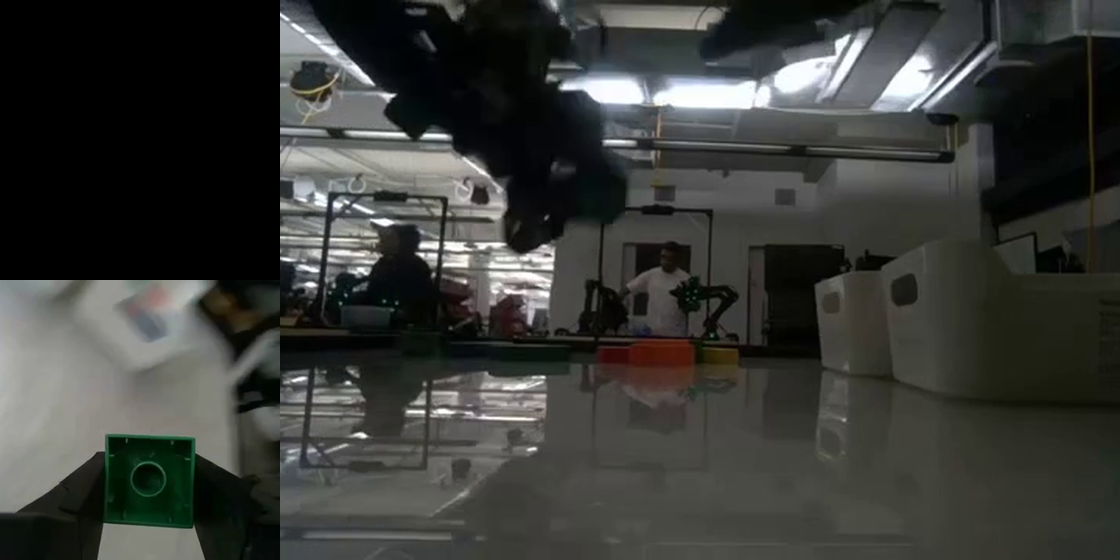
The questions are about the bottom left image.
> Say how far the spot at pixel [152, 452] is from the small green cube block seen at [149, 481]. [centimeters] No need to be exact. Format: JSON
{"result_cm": 1}
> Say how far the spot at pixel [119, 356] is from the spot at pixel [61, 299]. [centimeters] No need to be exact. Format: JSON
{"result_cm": 9}
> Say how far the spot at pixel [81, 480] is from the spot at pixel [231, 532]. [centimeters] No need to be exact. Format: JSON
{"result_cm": 4}
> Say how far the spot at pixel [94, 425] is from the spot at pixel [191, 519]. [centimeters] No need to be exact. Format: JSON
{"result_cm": 18}
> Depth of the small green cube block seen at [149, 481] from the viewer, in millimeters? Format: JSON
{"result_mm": 94}
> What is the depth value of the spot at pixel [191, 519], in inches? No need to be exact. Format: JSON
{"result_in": 3}
